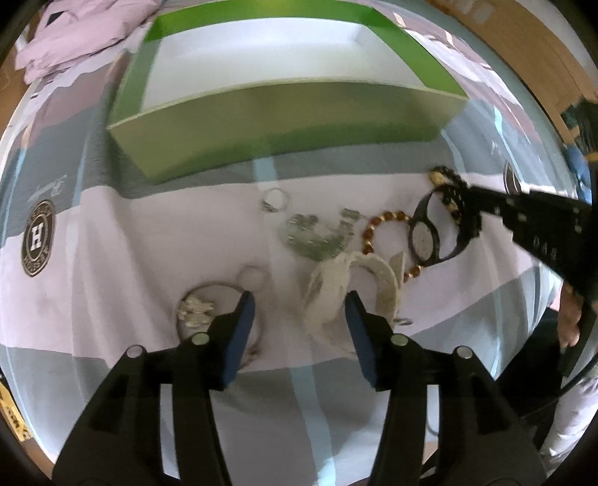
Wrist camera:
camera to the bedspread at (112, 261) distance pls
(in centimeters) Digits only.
11.9
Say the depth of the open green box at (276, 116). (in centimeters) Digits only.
12.6
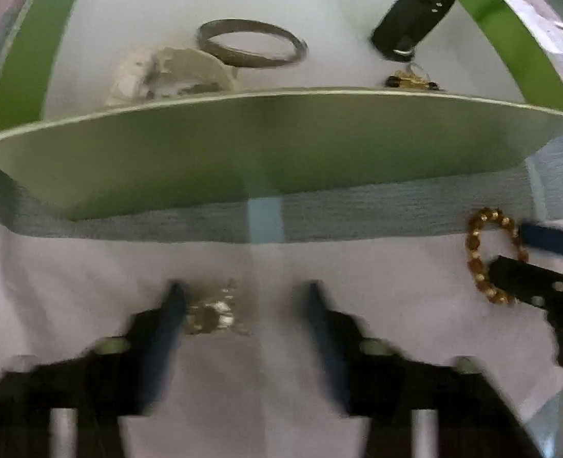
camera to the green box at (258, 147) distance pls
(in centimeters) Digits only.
9.3
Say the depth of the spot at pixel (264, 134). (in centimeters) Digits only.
8.6
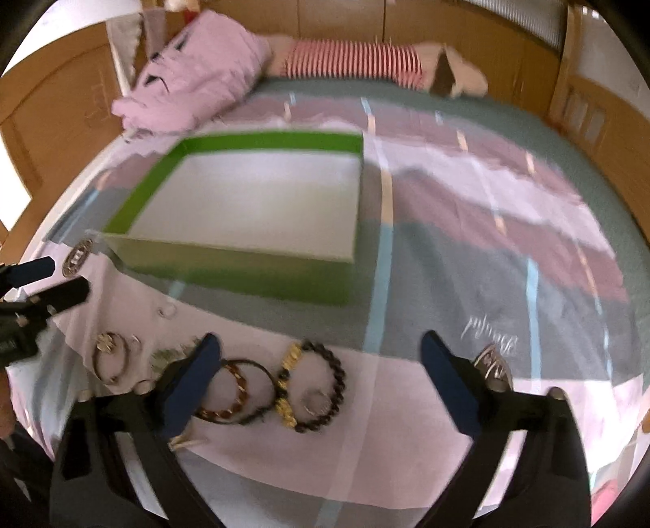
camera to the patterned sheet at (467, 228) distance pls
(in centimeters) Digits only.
27.3
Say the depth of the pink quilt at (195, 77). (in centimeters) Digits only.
45.9
